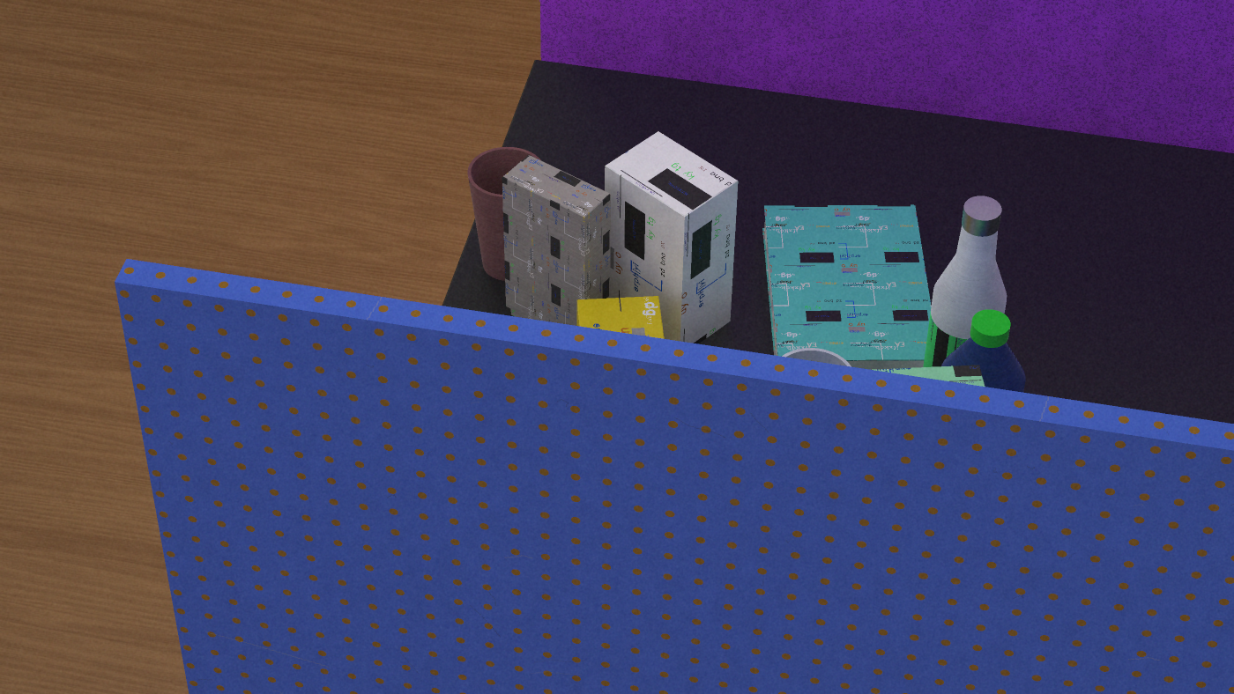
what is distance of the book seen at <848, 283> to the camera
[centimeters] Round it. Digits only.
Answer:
220
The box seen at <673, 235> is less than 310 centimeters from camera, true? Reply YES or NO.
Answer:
YES.
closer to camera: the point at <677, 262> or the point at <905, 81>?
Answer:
point at <677, 262>
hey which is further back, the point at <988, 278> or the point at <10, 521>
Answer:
point at <10, 521>
